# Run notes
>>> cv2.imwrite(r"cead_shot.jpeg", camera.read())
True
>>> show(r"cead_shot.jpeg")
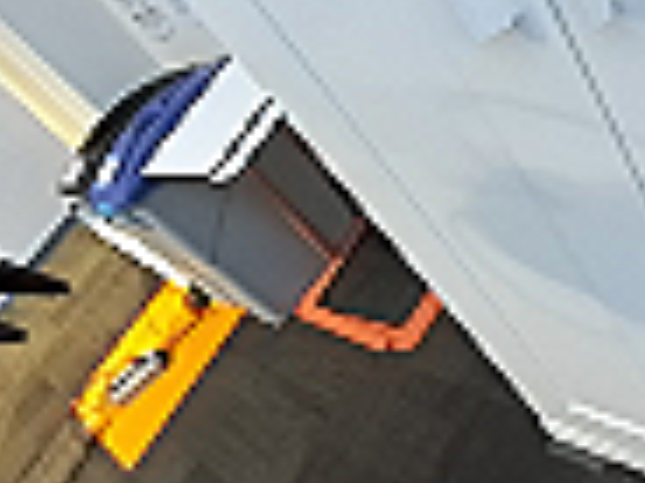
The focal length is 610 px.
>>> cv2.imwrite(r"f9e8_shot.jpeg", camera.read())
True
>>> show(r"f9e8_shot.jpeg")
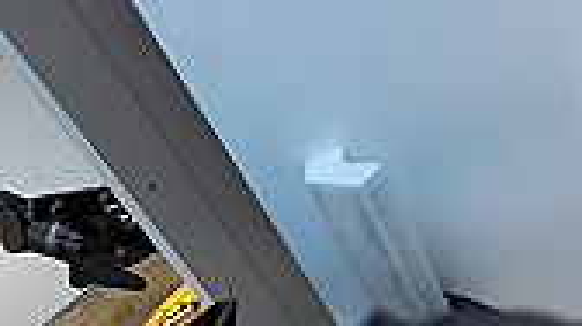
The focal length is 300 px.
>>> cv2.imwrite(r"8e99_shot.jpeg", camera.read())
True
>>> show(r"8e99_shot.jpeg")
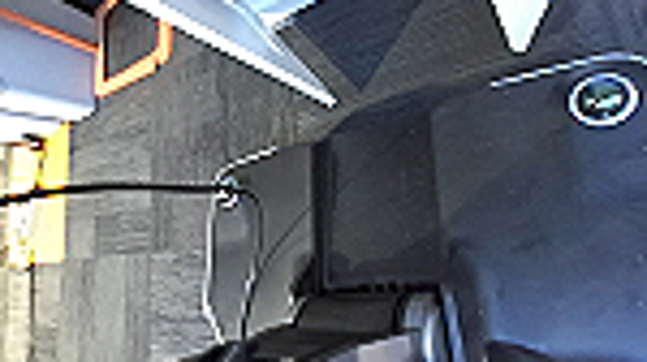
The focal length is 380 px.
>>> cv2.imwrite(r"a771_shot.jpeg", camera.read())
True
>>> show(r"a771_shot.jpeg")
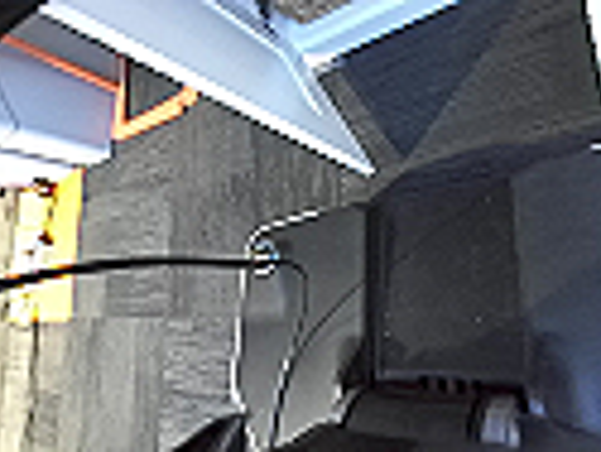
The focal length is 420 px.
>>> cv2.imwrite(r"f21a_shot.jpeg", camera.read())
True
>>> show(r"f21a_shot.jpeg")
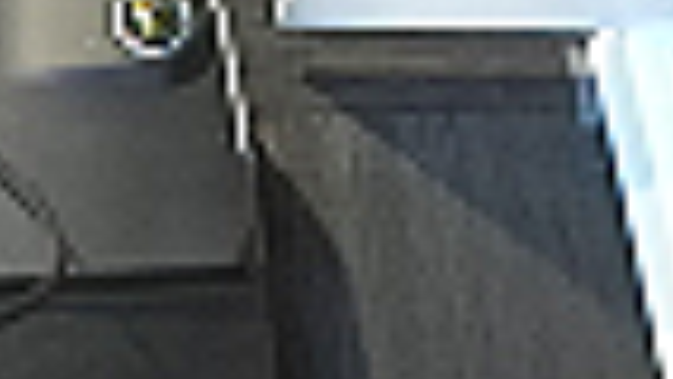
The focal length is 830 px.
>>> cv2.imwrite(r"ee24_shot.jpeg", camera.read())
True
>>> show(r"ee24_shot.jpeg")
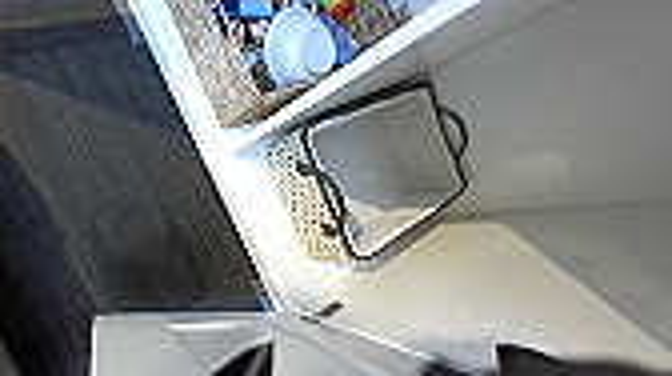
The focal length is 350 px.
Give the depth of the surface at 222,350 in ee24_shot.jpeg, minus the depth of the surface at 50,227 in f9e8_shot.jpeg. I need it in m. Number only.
0.15
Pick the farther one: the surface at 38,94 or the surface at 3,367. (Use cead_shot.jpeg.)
surface at 3,367
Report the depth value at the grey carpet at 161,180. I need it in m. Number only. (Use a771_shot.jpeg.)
1.36
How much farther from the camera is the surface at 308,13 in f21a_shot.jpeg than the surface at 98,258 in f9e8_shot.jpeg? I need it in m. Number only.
0.49
